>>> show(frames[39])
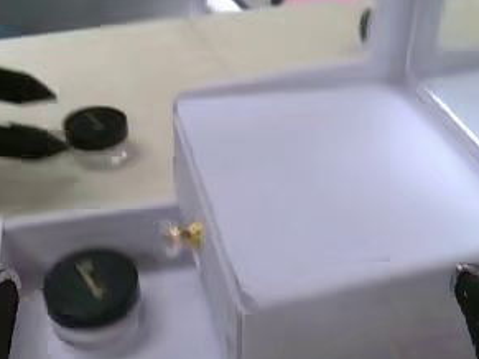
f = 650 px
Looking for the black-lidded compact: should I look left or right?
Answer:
left
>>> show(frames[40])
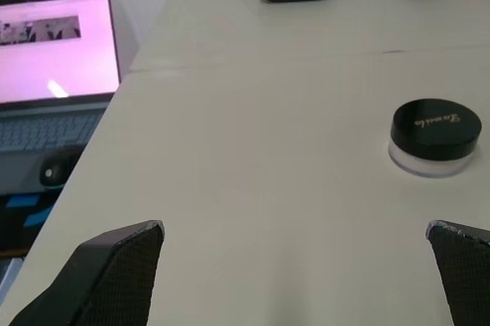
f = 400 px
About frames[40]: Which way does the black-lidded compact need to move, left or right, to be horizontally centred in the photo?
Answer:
left
